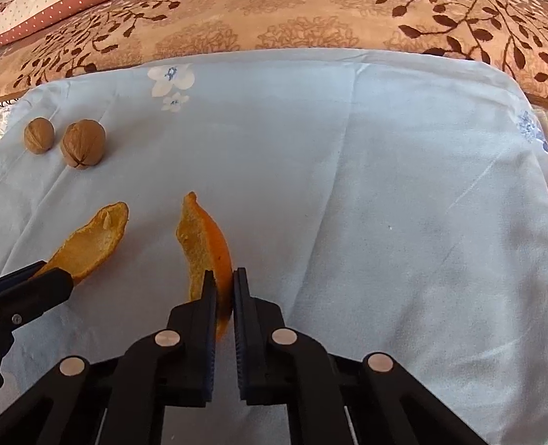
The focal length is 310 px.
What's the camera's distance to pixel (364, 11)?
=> 10.0 in
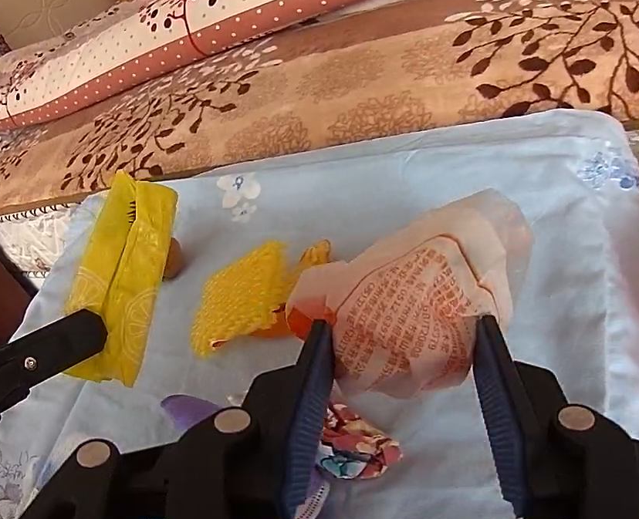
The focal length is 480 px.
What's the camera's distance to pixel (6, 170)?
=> 33.6 in
